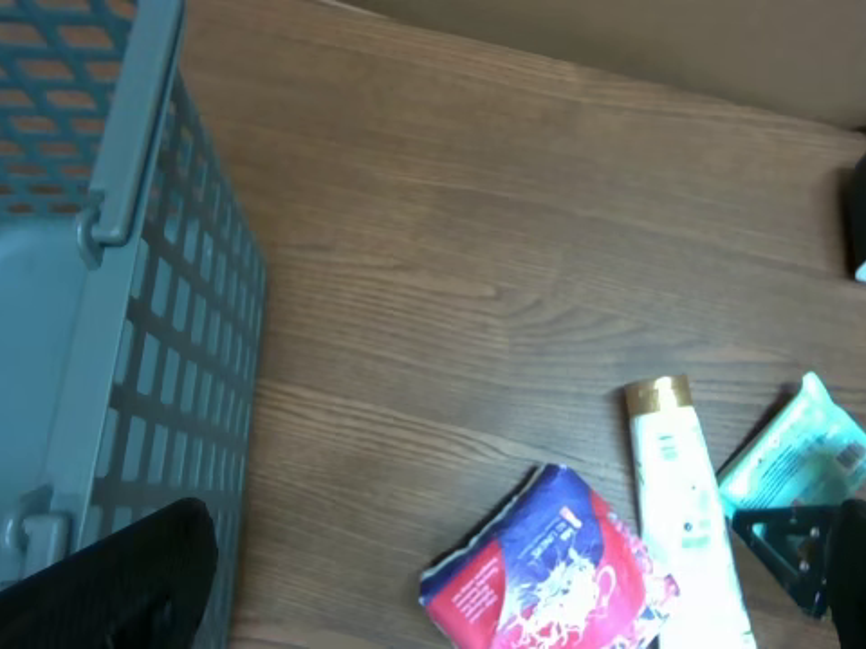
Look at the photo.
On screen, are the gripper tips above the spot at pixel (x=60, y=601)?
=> yes
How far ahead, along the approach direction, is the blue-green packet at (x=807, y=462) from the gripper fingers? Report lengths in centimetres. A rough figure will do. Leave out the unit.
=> 29
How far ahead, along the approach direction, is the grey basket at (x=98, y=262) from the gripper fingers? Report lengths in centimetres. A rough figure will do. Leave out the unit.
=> 12
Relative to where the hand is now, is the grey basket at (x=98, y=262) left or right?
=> left
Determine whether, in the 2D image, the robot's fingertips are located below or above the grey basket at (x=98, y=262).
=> below
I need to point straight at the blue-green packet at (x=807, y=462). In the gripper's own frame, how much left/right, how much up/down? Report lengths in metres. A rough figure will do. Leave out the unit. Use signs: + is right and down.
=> [0.23, 0.22]
